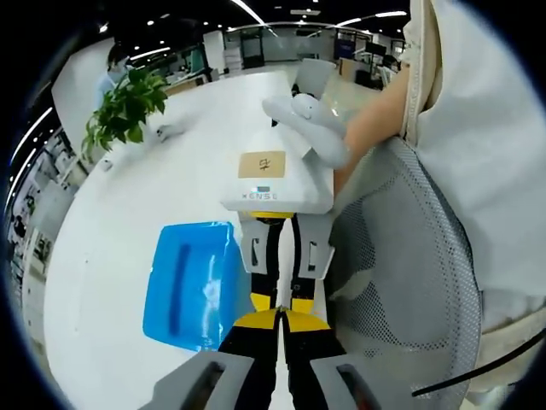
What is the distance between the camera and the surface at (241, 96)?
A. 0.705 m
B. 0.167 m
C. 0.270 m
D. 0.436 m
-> A.
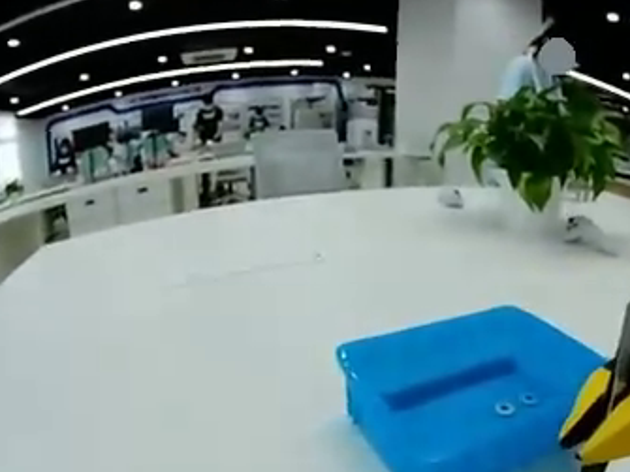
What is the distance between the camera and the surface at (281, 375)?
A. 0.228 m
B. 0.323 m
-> B.
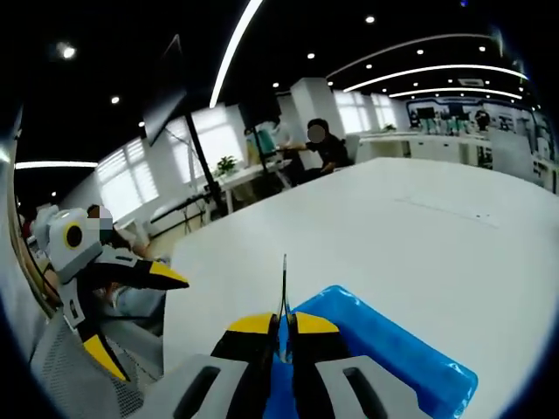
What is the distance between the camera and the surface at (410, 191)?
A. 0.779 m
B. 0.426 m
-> B.
